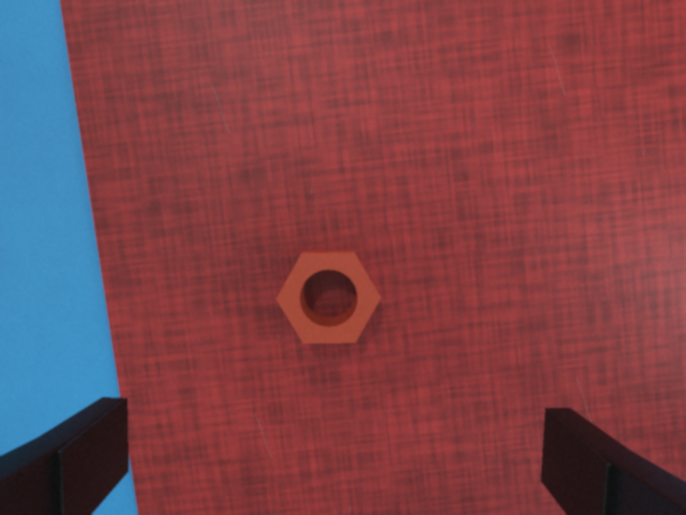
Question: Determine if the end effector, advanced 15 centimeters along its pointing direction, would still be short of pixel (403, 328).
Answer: no

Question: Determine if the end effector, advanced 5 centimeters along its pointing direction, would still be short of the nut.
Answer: yes

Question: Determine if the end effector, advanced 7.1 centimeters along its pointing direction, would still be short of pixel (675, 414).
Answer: yes

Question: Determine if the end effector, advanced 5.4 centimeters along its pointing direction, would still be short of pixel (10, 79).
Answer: yes

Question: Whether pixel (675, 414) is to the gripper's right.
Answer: yes

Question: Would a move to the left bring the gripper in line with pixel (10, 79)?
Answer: yes

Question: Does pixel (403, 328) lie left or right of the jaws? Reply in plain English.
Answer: Confirmed: right.

